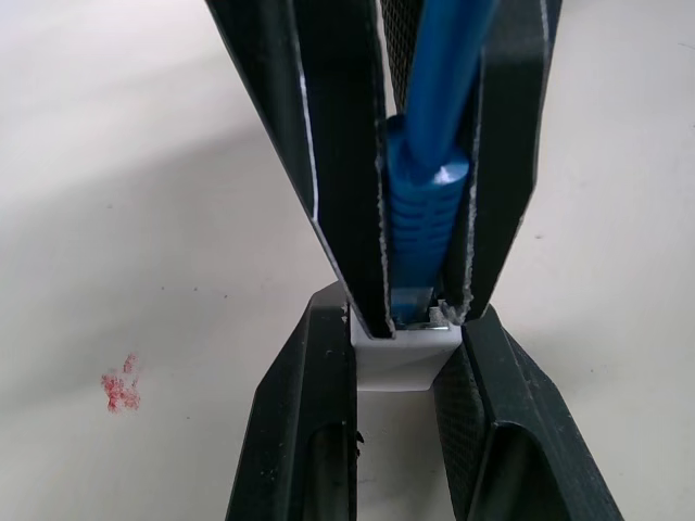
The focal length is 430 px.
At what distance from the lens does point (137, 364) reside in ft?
0.36

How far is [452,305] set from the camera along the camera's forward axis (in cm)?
6.4

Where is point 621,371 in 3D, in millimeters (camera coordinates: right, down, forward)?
(61, 25, 94)

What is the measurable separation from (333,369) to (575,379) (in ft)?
0.20

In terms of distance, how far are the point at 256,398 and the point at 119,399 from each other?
6.2 cm

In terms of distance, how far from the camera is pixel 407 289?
64 millimetres

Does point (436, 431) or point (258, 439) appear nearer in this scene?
point (258, 439)

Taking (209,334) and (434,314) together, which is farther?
(209,334)

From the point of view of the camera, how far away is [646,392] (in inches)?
3.63

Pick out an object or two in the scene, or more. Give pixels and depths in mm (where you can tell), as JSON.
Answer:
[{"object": "white coupler", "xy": [393, 356], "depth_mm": 72}, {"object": "blue cable", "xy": [426, 207]}]

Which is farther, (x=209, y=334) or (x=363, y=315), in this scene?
(x=209, y=334)

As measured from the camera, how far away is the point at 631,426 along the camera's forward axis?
0.09 m

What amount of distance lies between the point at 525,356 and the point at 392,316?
0.074 feet

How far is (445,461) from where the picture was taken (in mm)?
76

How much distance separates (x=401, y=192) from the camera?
52mm

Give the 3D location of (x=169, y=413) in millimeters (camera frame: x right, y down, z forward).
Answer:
(-43, 37, 103)

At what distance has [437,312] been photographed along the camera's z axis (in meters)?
0.07

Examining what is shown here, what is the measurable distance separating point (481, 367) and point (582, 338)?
0.05 meters
